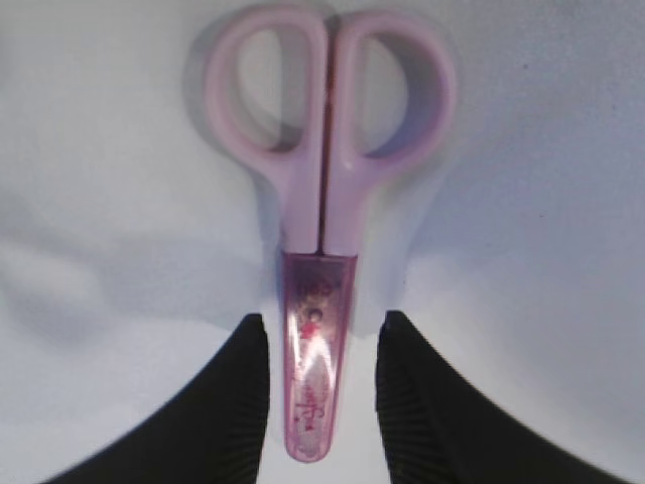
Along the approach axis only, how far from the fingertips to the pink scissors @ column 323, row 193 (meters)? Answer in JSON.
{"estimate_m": 0.007}
